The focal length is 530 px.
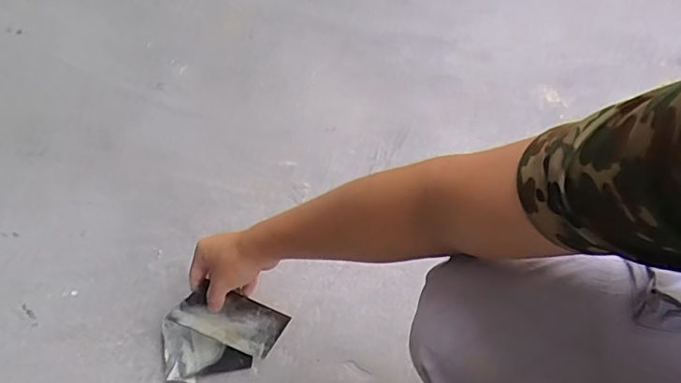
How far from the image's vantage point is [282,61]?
2.691 feet

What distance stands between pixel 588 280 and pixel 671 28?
64.3cm

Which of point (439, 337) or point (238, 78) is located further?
point (238, 78)

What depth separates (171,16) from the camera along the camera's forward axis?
852 mm

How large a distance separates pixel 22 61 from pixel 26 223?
0.26 m

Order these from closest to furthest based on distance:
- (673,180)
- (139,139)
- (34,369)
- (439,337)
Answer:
(673,180), (439,337), (34,369), (139,139)

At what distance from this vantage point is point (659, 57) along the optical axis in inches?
32.49

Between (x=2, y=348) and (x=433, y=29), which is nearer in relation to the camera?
(x=2, y=348)

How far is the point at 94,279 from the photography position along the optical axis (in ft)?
2.42

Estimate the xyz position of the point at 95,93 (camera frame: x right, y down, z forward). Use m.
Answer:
(-0.367, -0.147, 0.802)

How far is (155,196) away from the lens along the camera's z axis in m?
0.76

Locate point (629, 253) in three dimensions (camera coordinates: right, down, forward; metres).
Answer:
(0.156, 0.034, 0.289)

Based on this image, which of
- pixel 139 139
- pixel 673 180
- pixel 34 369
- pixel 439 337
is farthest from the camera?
pixel 139 139

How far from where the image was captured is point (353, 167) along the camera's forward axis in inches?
30.53

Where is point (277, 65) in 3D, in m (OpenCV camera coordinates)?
(-0.097, -0.192, 0.817)

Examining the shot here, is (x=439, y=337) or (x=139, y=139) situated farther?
(x=139, y=139)

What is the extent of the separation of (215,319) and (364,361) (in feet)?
0.65

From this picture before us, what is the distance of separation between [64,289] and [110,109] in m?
0.27

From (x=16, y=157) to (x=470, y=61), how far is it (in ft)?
2.28

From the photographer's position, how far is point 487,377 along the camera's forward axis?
374mm

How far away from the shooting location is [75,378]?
0.69m

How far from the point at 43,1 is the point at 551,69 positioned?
0.81 m

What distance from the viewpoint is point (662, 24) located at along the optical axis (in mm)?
840
